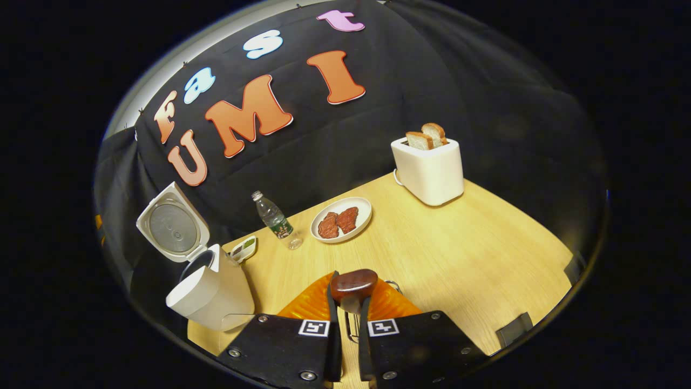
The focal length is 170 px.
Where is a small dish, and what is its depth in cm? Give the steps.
Position in the image: (353, 201)
Opposite edges: (312, 235), (371, 206)
Size in pixels = sqrt((371 - 312)**2 + (235 - 206)**2) = 66 px
True size ~ 19.9 cm
Depth = focal length * true size / size in pixels = 170 * 19.9 / 66 = 51.3 cm
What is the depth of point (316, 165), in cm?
69.4
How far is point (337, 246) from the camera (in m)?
0.426
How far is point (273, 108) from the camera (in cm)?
55.1
